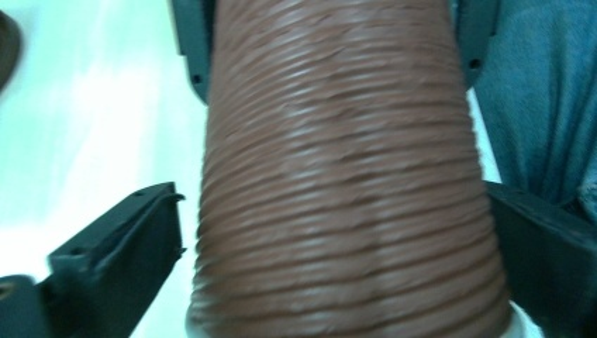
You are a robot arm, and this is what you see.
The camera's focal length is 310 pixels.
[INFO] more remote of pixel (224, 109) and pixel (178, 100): pixel (178, 100)
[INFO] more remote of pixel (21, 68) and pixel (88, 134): pixel (21, 68)
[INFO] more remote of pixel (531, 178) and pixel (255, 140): pixel (531, 178)
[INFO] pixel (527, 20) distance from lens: 222 millimeters
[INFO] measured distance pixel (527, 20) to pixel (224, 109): 256 millimeters
